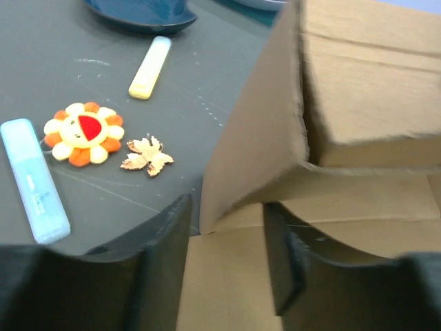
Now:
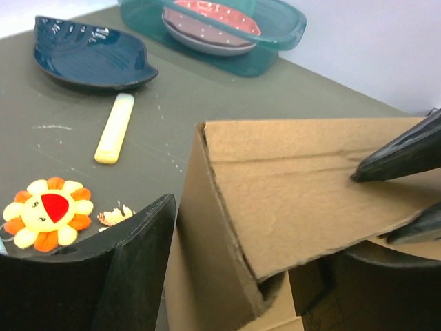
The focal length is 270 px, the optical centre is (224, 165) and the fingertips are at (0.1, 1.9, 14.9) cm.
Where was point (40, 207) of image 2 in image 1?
[76, 125]
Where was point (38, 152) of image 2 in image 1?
[78, 82]
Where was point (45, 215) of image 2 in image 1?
[80, 133]
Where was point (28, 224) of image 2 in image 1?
[65, 139]
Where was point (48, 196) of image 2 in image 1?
[84, 117]
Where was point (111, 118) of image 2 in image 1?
[147, 57]
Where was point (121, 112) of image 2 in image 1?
[157, 52]
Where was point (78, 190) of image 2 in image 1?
[111, 116]
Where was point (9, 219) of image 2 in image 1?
[48, 133]
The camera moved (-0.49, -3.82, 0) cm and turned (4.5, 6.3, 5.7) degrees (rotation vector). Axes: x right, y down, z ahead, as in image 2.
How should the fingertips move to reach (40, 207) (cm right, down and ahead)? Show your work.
Match in image 1: (76, 125)
Lens distortion: small
With the camera's turn undone = (76, 125) rotated by (-4.5, -6.3, -5.7) degrees = (33, 162)
Parallax in y = 162 - 207 = -45 px
Pixels from centre = 162 - 165 = -3 px
Depth = (focal length * move down - pixels from centre * move ahead) / parallax = (270 * (-3.82) - (-3) * 0) / (-45) = (-1031.4 - 0) / (-45) = -1031.4 / (-45) = 22.9 cm
Right of the camera ≈ -15.8 cm
Down from the camera ≈ 3.5 cm
Offset = (right, down, depth) - fingertips = (-15.8, 3.5, 22.9) - (0.1, 1.9, 14.9) = (-15.9, 1.6, 8.0) cm
Would closing now pinch that exact spot? no
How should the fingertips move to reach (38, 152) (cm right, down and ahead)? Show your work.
Match in image 1: (78, 82)
Lens distortion: small
With the camera's turn undone = (78, 82) rotated by (-4.5, -6.3, -5.7) degrees = (33, 117)
Parallax in y = 117 - 152 = -35 px
Pixels from centre = 117 - 165 = -48 px
Depth = (focal length * move down - pixels from centre * move ahead) / parallax = (270 * (-3.82) - (-48) * 0) / (-35) = (-1031.4 - 0) / (-35) = -1031.4 / (-35) = 29.5 cm
Right of the camera ≈ -20.5 cm
Down from the camera ≈ -1.5 cm
Offset = (right, down, depth) - fingertips = (-20.5, -1.5, 29.5) - (0.1, 1.9, 14.9) = (-20.6, -3.4, 14.6) cm
Would closing now pinch that exact spot? no
